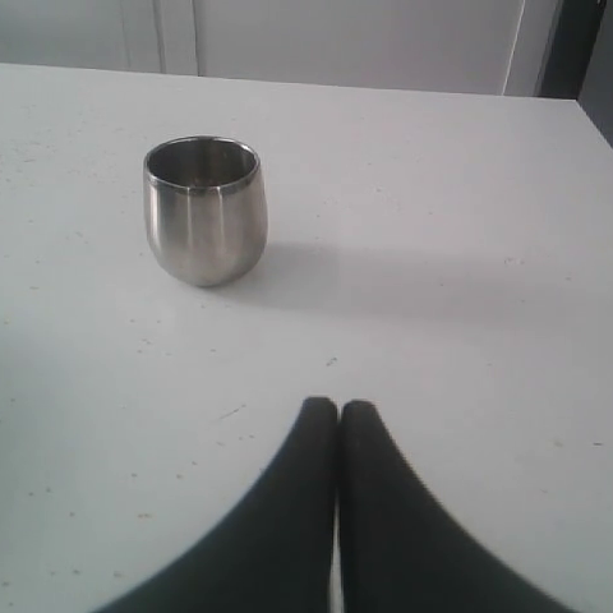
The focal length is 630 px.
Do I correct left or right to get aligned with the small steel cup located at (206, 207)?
left
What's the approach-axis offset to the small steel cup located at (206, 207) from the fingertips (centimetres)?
24
